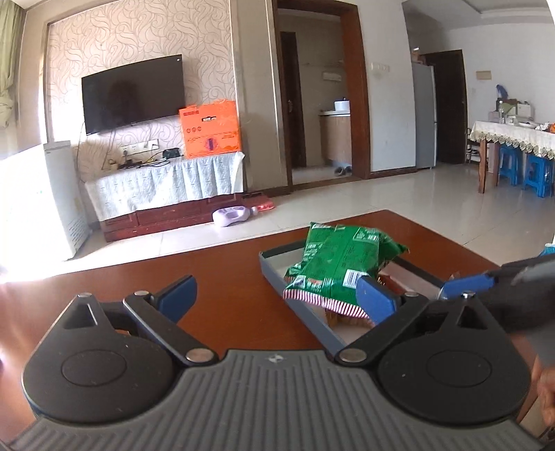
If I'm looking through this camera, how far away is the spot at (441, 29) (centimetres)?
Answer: Estimated at 318.4 centimetres.
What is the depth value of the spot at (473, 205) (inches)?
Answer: The camera is 72.7 inches from the spot at (473, 205).
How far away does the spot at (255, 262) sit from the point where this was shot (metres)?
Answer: That's 0.479 metres.
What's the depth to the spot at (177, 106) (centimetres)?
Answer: Its depth is about 195.8 centimetres.
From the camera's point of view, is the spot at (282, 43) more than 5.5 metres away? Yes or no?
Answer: No.
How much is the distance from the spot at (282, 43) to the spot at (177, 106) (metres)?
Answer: About 2.312 metres.
